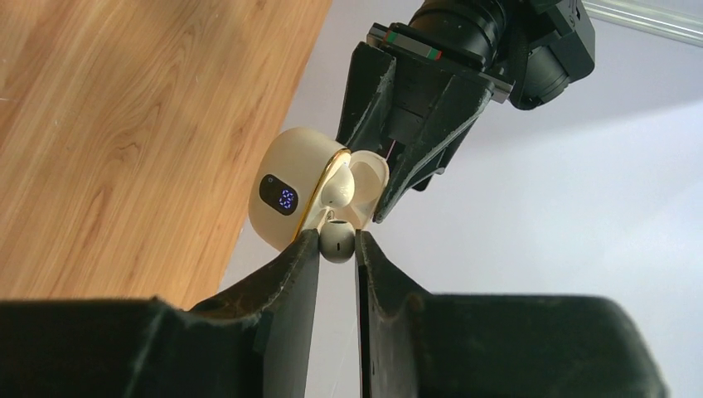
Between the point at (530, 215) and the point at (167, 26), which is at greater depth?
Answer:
The point at (530, 215).
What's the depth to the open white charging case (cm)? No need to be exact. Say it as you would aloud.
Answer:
Fourteen centimetres.
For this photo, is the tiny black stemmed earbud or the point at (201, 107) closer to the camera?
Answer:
Not found.
